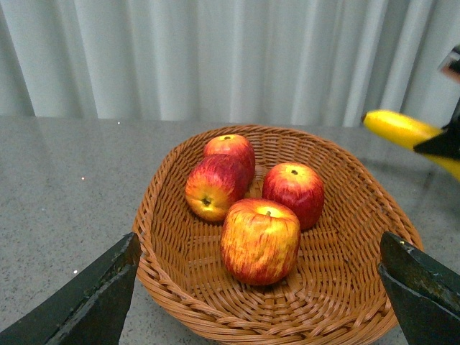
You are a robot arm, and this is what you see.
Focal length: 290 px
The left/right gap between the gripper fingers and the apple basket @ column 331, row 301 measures 0.08 metres right.
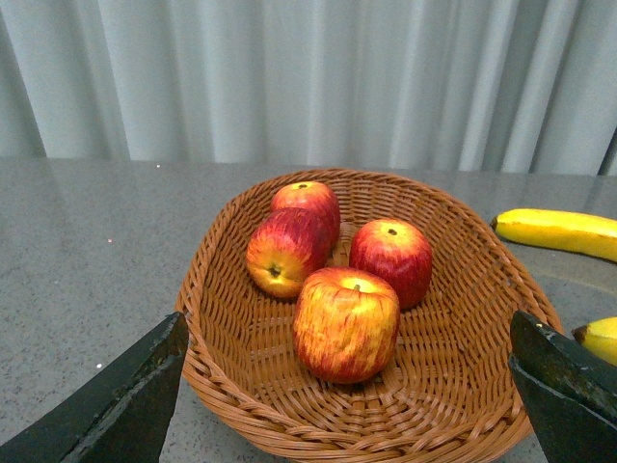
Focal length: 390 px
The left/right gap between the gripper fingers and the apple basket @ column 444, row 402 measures 0.08 metres right.
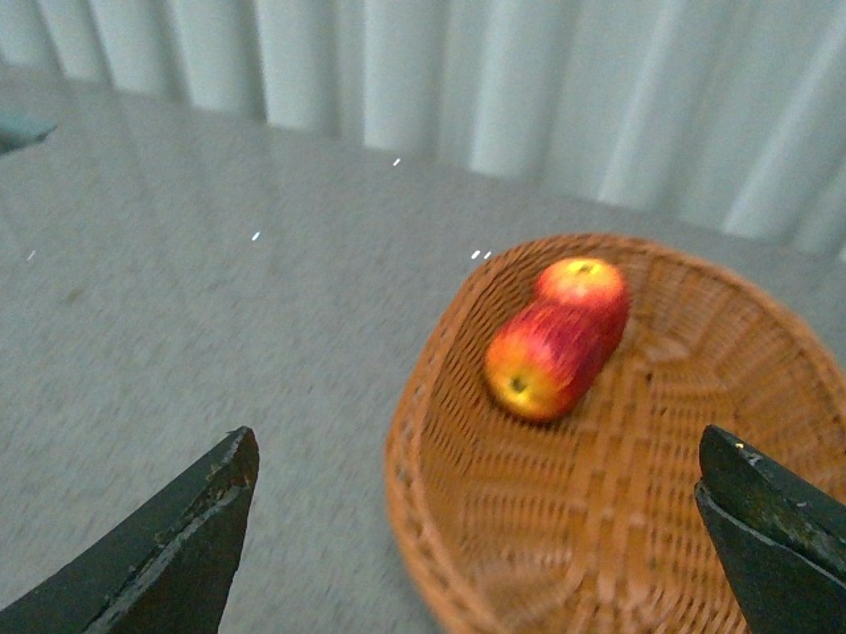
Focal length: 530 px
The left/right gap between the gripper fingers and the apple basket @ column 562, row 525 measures 0.07 metres right.
